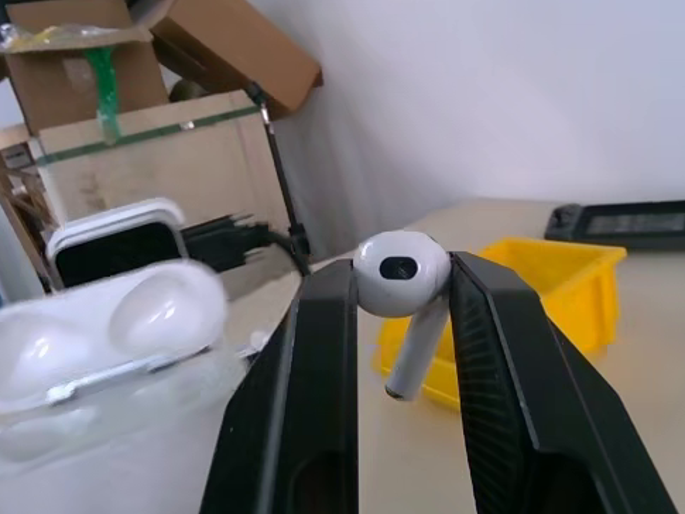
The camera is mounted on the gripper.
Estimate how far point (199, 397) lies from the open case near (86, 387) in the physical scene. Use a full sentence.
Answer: The open case near (86, 387) and point (199, 397) are 2.3 centimeters apart.
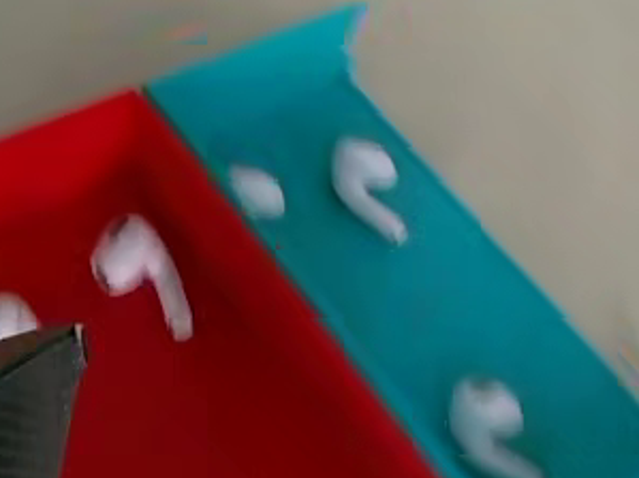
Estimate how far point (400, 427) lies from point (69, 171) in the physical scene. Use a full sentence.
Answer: Point (69, 171) and point (400, 427) are 11.1 centimeters apart.
